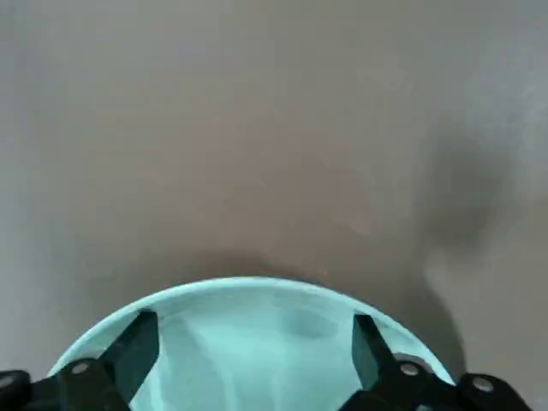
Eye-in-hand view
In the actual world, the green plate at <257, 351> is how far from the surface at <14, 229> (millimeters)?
121 millimeters
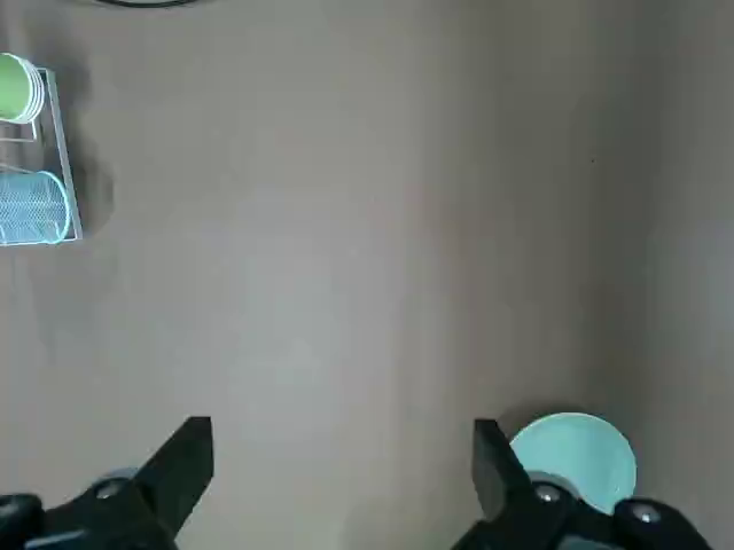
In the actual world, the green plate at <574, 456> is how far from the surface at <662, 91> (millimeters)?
524 millimeters
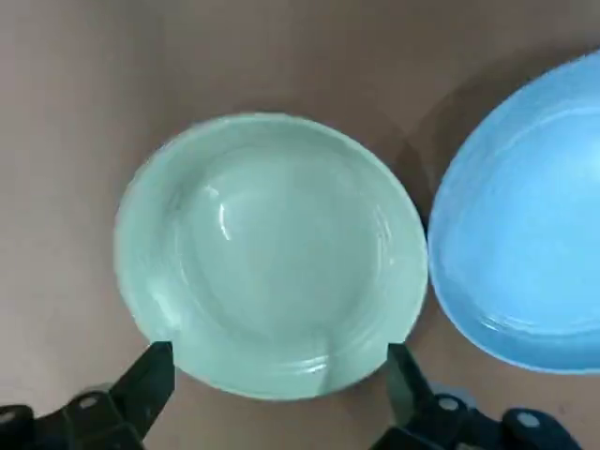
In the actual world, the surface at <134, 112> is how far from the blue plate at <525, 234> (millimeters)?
276 millimeters
